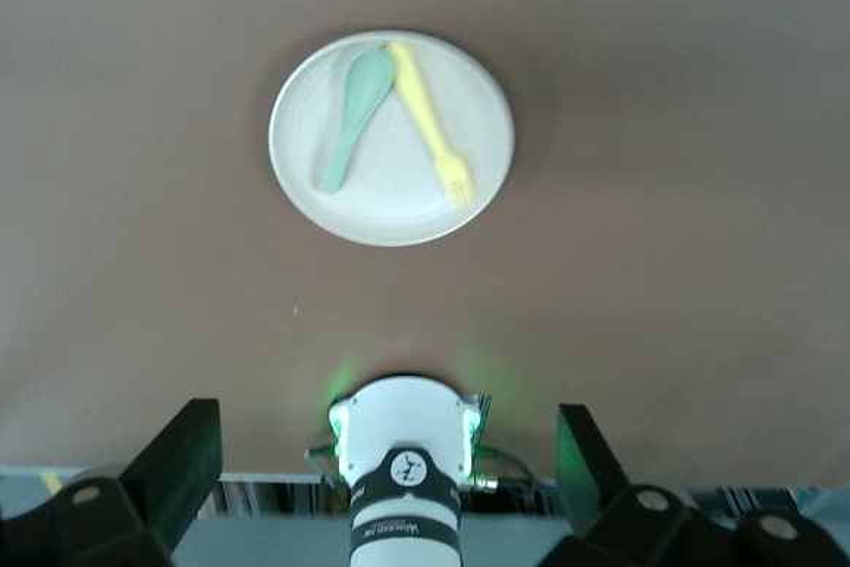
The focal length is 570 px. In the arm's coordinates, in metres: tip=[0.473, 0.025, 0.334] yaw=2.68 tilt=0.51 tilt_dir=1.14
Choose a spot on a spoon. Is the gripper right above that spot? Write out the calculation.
Spoon: at (370, 75)
Where the gripper would land: (401, 58)
Error right in the image ≈ -0.024 m
Error up in the image ≈ -0.012 m
Image right, in the arm's axes = (cos(yaw), sin(yaw)) = (cos(2.68), sin(2.68)) = (-0.895, 0.445)
Image up, in the arm's axes = (-sin(yaw), cos(yaw)) = (-0.445, -0.895)
Move = error right · image right + error up · image up = -0.024 · (-0.895, 0.445) + (-0.012) · (-0.445, -0.895) = (0.027, 0.000) m
Target = tip + move = (0.473, 0.025) + (0.027, 0.000) = (0.500, 0.025) m
Length of the move = √(0.027² + 0.000²) = 0.027 m
Lined up (within 0.02 m)? 0.027 ≥ 0.02, so no
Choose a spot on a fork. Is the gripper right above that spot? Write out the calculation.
Fork: at (452, 169)
Where the gripper would land: (401, 58)
Error right in the image ≈ 0.041 m
Error up in the image ≈ -0.101 m
Image right, in the arm's axes = (cos(yaw), sin(yaw)) = (cos(2.68), sin(2.68)) = (-0.895, 0.445)
Image up, in the arm's axes = (-sin(yaw), cos(yaw)) = (-0.445, -0.895)
Move = error right · image right + error up · image up = 0.041 · (-0.895, 0.445) + (-0.101) · (-0.445, -0.895) = (0.008, 0.109) m
Target = tip + move = (0.473, 0.025) + (0.008, 0.109) = (0.481, 0.134) m
Length of the move = √(0.008² + 0.109²) = 0.109 m
Lined up (within 0.02 m)? 0.109 ≥ 0.02, so no
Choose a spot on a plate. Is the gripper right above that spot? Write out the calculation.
Plate: at (389, 203)
Where the gripper would land: (401, 58)
Error right in the image ≈ -0.016 m
Error up in the image ≈ -0.139 m
Image right, in the arm's axes = (cos(yaw), sin(yaw)) = (cos(2.68), sin(2.68)) = (-0.895, 0.445)
Image up, in the arm's axes = (-sin(yaw), cos(yaw)) = (-0.445, -0.895)
Move = error right · image right + error up · image up = -0.016 · (-0.895, 0.445) + (-0.139) · (-0.445, -0.895) = (0.076, 0.117) m
Target = tip + move = (0.473, 0.025) + (0.076, 0.117) = (0.549, 0.142) m
Length of the move = √(0.076² + 0.117²) = 0.140 m
Lined up (within 0.02 m)? 0.140 ≥ 0.02, so no
